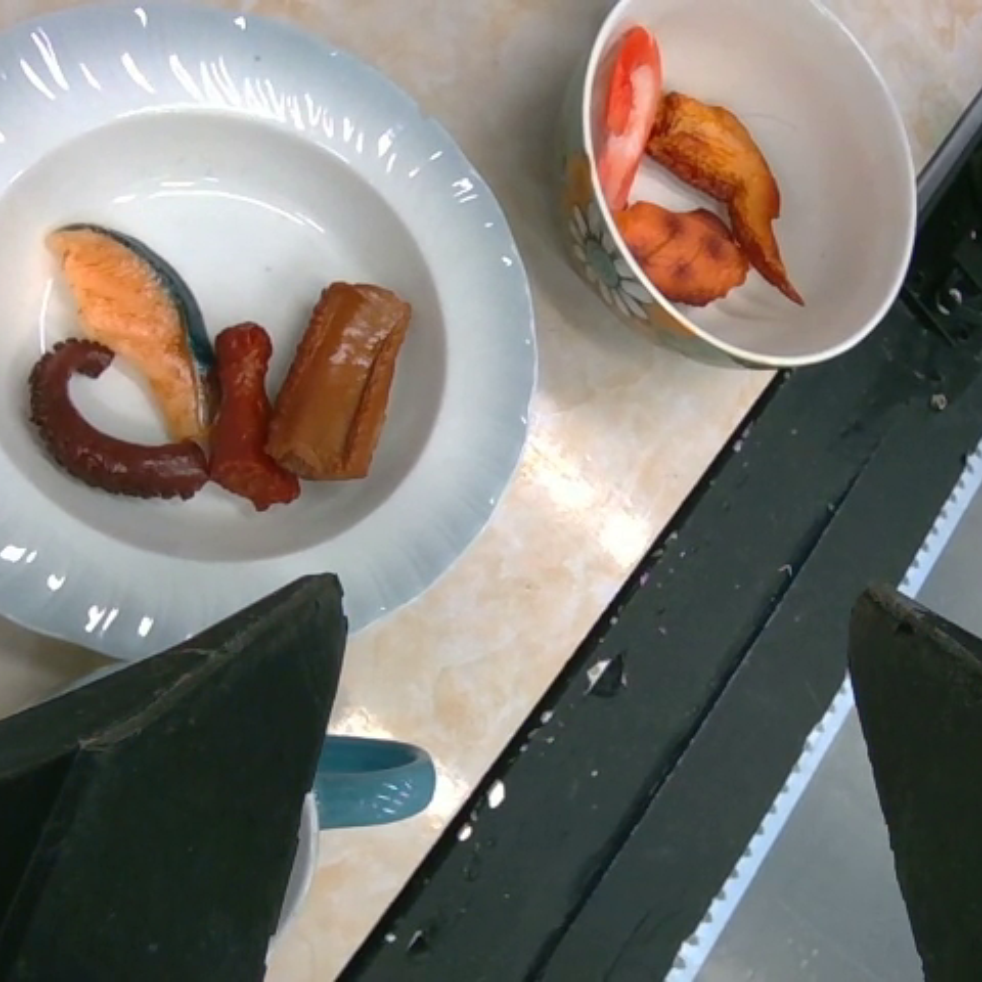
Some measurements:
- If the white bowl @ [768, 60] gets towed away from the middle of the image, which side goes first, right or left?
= right
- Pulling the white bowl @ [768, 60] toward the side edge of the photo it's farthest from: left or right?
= left
